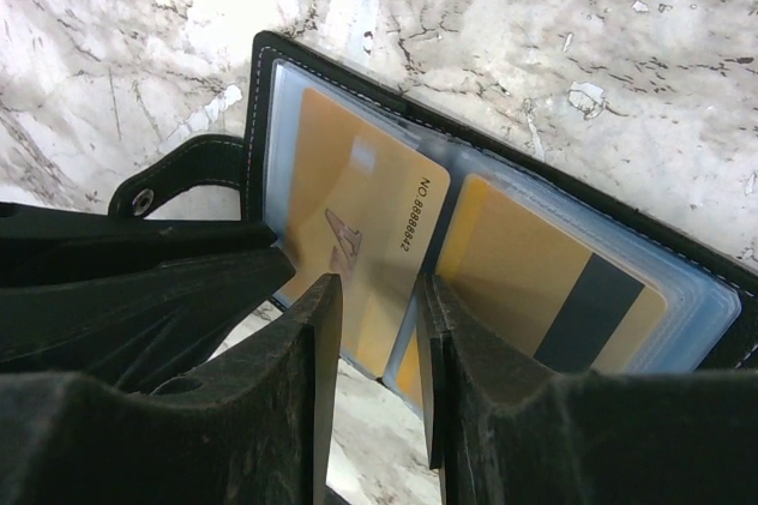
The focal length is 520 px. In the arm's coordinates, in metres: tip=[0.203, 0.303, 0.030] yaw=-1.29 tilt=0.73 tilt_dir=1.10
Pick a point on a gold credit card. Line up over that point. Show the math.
Gold credit card: at (370, 186)
Going straight down, the gripper lands at: (398, 271)
Error right in the image ≈ -0.010 m
Error up in the image ≈ 0.025 m
Image right, in the arm's axes = (cos(yaw), sin(yaw)) = (cos(-1.29), sin(-1.29)) = (0.277, -0.961)
Image up, in the arm's axes = (-sin(yaw), cos(yaw)) = (0.961, 0.277)
Move = error right * image right + error up * image up = -0.010 * (0.277, -0.961) + 0.025 * (0.961, 0.277) = (0.021, 0.017) m
Target = tip + move = (0.203, 0.303) + (0.021, 0.017) = (0.224, 0.320) m
Distance to move = sqrt(0.021^2 + 0.017^2) = 0.027 m
Lined up to begin with (within 0.02 m)? 0.027 >= 0.02, so no
